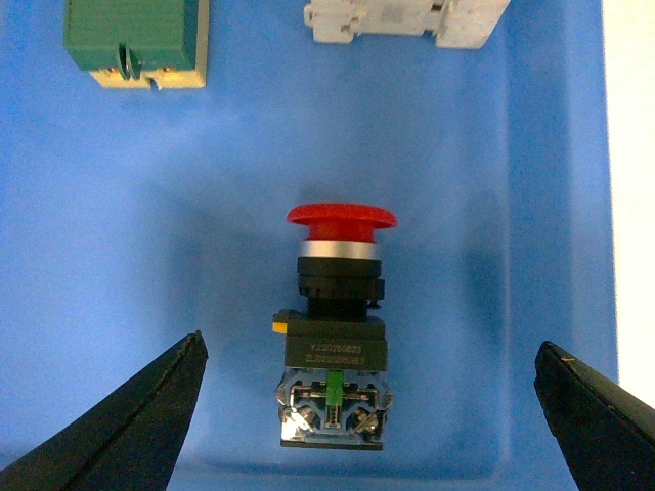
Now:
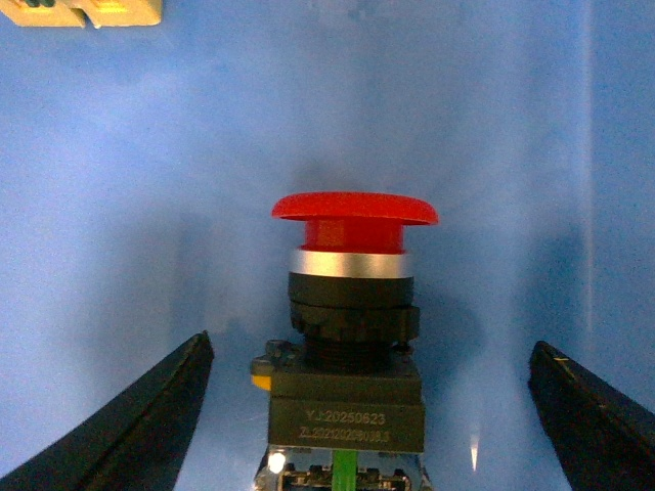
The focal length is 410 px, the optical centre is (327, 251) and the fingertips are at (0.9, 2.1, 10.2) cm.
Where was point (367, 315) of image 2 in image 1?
[350, 281]
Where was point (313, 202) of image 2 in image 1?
[315, 209]
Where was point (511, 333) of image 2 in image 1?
[452, 309]
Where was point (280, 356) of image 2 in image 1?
[290, 313]
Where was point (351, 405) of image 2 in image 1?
[339, 340]
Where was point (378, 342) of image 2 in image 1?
[357, 299]
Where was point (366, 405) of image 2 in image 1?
[349, 340]
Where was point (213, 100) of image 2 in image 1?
[240, 140]
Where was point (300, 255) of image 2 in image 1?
[306, 244]
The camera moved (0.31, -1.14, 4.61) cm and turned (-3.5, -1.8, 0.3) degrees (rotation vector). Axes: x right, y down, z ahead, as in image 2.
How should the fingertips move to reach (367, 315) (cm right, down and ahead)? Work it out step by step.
Match in image 1: (350, 281)
Lens distortion: small
With the camera's turn undone = (350, 281) rotated by (3.5, 1.8, -0.3) degrees = (363, 256)
Disparity in y = 256 - 315 = -59 px
Pixels from centre = 256 - 251 = 5 px
Depth = (focal length * move down - pixels from centre * move ahead) / disparity = (410 * (-1.14) - 5 * 4.61) / (-59) = (-467.4 - 23.05) / (-59) = -490.45 / (-59) = 8.3 cm
Right of the camera = (x - centre x) * depth / focal length = (367 - 327) * 8.3 / 410 = 0.8 cm
Down from the camera = (y - centre y) * depth / focal length = (315 - 251) * 8.3 / 410 = 1.3 cm
Offset = (right, down, depth) - fingertips = (0.8, 1.3, 8.3) - (0.9, 2.1, 10.2) = (-0.1, -0.8, -1.9) cm
Would the fingertips close on that exact spot? maybe
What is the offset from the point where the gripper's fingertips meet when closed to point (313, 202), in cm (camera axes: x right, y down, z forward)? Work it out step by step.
Match in image 1: (315, 209)
Lens distortion: small
With the camera's turn undone = (315, 209) rotated by (3.5, 1.8, -0.3) degrees = (328, 184)
Disparity in y = 184 - 202 = -18 px
Pixels from centre = 184 - 251 = -67 px
Depth = (focal length * move down - pixels from centre * move ahead) / disparity = (410 * (-1.14) - (-67) * 4.61) / (-18) = (-467.4 - (-308.87)) / (-18) = -158.53 / (-18) = 8.8 cm
Right of the camera = (x - centre x) * depth / focal length = (313 - 327) * 8.8 / 410 = -0.3 cm
Down from the camera = (y - centre y) * depth / focal length = (202 - 251) * 8.8 / 410 = -1.1 cm
Offset = (right, down, depth) - fingertips = (-0.3, -1.1, 8.8) - (0.9, 2.1, 10.2) = (-1.2, -3.2, -1.4) cm
Would the fingertips close on that exact spot? no
